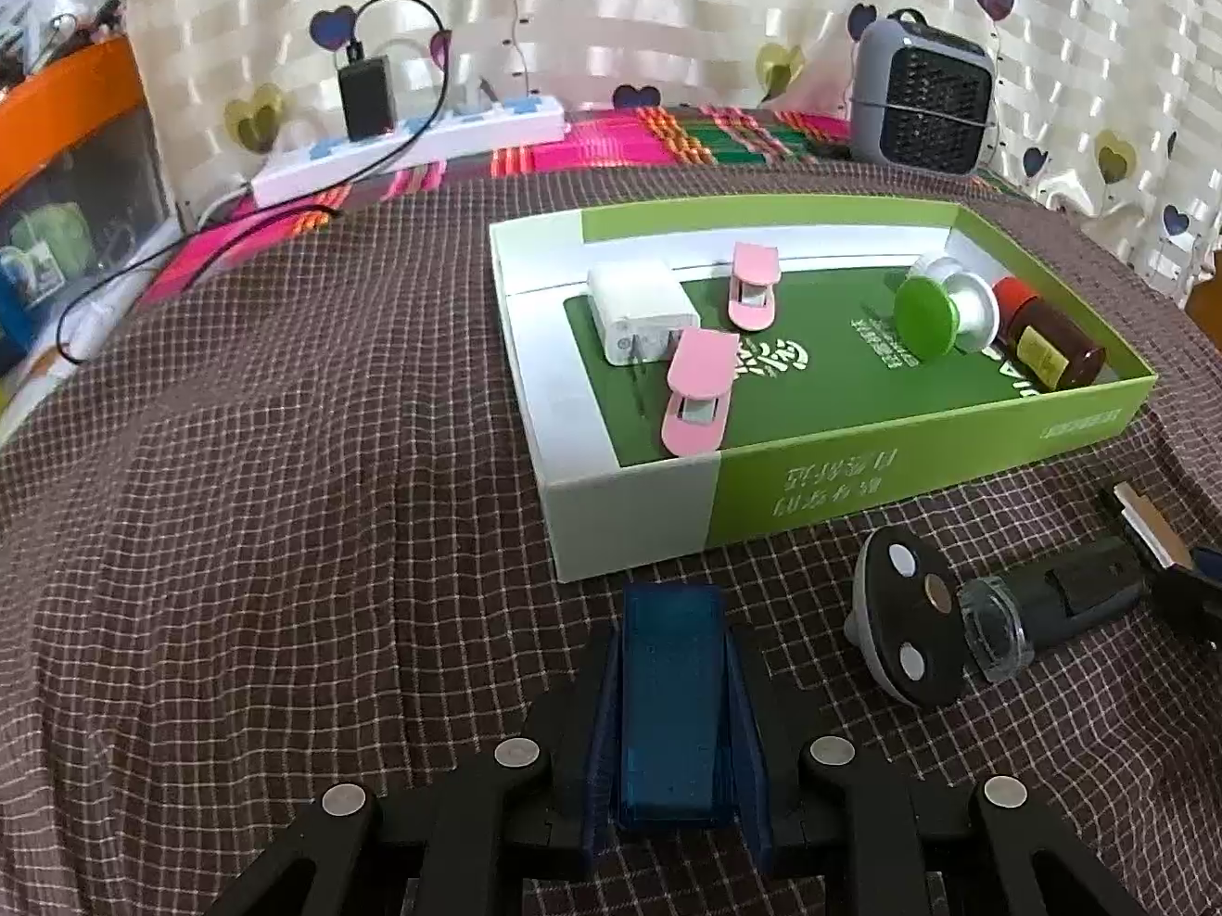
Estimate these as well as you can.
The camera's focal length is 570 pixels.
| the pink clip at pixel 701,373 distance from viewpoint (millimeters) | 153 |
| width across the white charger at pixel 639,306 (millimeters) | 34 |
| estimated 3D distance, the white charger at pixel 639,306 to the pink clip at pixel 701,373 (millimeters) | 46 |
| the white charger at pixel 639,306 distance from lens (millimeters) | 183 |
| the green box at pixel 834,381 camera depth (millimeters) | 194 |
